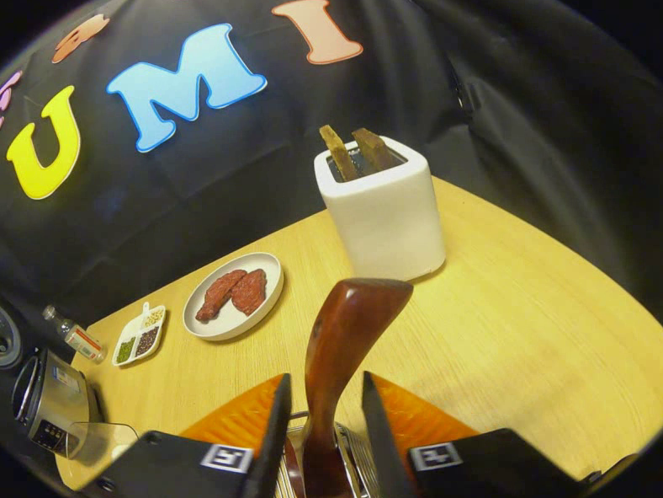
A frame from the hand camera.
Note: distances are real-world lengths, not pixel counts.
So how far is pixel (418, 88) from pixel (327, 341)? Use a full sentence.
=> Going straight from pixel (418, 88) to pixel (327, 341) covers 837 mm.
what is distance of pixel (259, 202) to the camera
Use a full sentence.
=> The distance between the lens and pixel (259, 202) is 698 mm.
What is the depth value of pixel (418, 88)? Use a full sentence.
=> In this image, the depth of pixel (418, 88) is roughly 640 mm.
Estimate how far from the lens pixel (327, 341) is. Use a full sentence.
=> The camera sees pixel (327, 341) at a depth of 103 mm.
